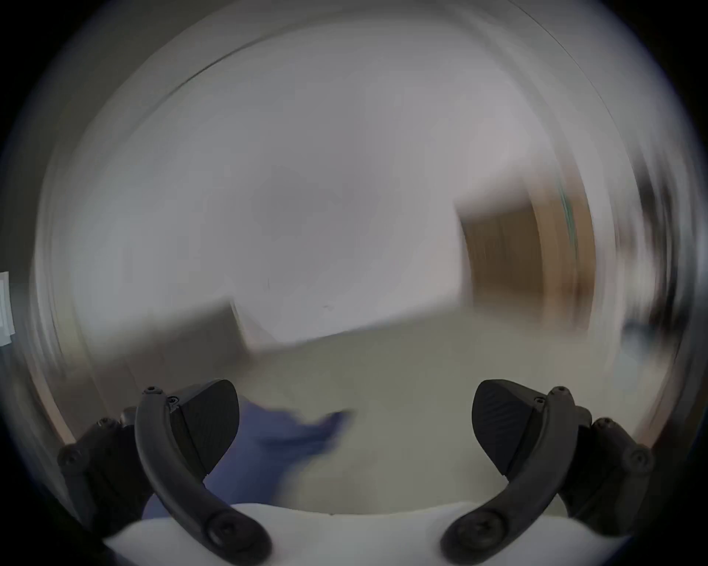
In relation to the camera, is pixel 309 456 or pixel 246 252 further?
pixel 246 252

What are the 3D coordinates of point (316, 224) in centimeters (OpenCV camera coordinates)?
(-22.1, -34.1, 117.3)

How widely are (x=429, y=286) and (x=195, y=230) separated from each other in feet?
5.208

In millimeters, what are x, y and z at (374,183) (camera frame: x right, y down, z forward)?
(116, -588, 1141)

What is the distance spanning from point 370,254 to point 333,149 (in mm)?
687

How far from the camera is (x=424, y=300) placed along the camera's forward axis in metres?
1.260

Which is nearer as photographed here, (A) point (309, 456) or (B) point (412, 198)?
(A) point (309, 456)

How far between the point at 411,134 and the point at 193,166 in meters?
1.512

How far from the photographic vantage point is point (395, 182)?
1142 mm

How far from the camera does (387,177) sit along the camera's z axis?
1.135m

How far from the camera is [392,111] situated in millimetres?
1047

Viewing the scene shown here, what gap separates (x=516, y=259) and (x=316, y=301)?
1.095 m

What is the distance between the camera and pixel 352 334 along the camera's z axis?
1.024 m

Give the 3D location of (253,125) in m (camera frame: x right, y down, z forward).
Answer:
(-0.673, -1.059, 1.034)

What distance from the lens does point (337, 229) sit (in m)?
1.183

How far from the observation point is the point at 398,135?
3.547 ft

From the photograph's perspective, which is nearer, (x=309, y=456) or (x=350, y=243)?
(x=309, y=456)

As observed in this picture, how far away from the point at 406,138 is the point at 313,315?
1.252 m

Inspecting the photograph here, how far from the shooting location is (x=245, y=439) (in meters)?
0.359

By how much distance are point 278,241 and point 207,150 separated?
908 millimetres

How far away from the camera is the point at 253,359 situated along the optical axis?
819 millimetres
